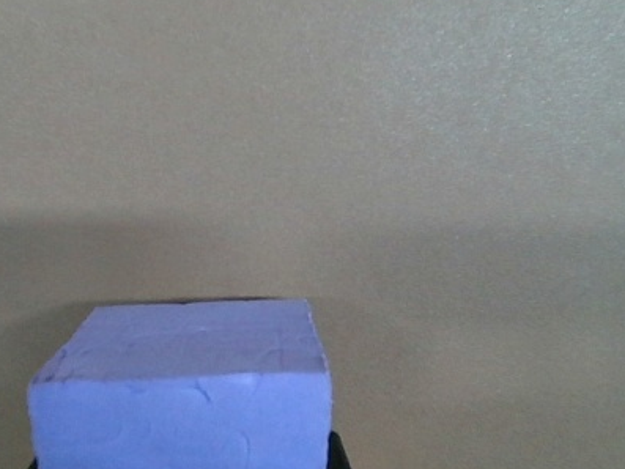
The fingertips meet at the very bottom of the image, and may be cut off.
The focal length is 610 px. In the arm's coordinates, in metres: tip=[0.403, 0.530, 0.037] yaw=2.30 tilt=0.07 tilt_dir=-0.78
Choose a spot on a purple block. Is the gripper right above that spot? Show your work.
Purple block: pixel (180, 416)
Going straight down, the gripper lands at: (195, 455)
Offset right in the image ≈ 0.001 m
Offset up in the image ≈ 0.023 m
Image right, in the arm's axes = (cos(yaw), sin(yaw)) = (cos(2.30), sin(2.30)) = (-0.666, 0.746)
Image up, in the arm's axes = (-sin(yaw), cos(yaw)) = (-0.746, -0.666)
Move = offset right * image right + offset up * image up = 0.001 * (-0.666, 0.746) + 0.023 * (-0.746, -0.666) = (-0.018, -0.015) m
New position = tip + move = (0.403, 0.530) + (-0.018, -0.015) = (0.385, 0.515) m
Distance to move = sqrt((-0.018)^2 + (-0.015)^2) = 0.023 m
Lined up (within 0.02 m)? 0.023 >= 0.02, so no
